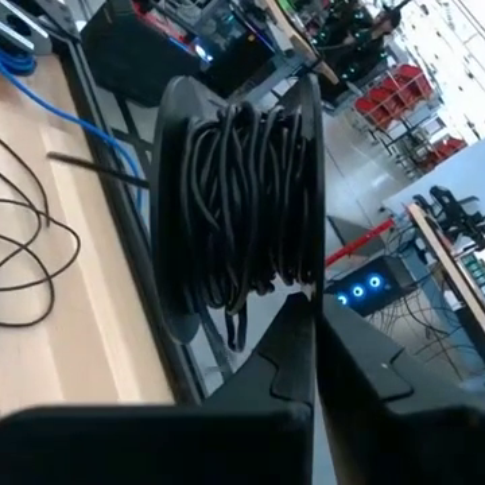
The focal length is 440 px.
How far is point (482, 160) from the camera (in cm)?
442.1
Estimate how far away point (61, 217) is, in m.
0.376
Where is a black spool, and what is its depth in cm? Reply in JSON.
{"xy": [294, 248], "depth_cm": 10.5}
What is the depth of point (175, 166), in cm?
10.7
